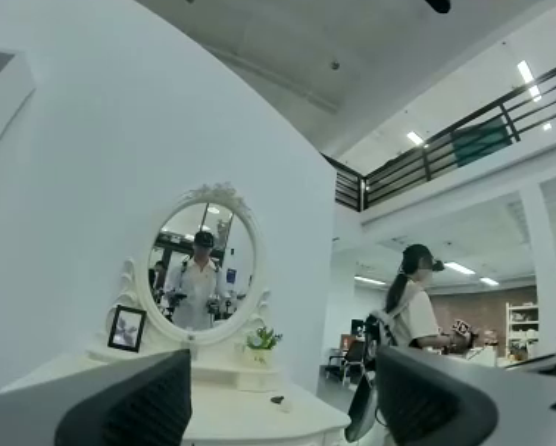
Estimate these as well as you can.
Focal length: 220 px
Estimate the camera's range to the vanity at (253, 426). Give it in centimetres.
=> About 47.9 cm.
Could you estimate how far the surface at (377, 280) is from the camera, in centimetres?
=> That's 480.7 cm.
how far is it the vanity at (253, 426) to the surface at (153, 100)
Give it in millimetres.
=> Around 1463 mm.
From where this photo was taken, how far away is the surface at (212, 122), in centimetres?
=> Maybe 114.6 cm.
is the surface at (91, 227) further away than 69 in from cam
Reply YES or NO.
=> NO
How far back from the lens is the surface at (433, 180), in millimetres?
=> The camera is 2520 mm from the surface at (433, 180).
